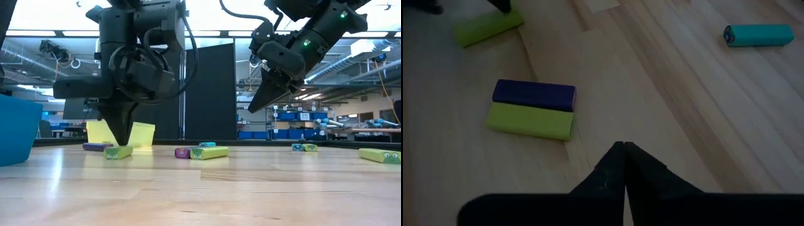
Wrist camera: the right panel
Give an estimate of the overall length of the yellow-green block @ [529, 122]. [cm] Probably 7.5 cm.
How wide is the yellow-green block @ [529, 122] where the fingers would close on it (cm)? Best guess: 2.5 cm.
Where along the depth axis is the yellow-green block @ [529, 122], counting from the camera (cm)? Its depth is about 17.9 cm.
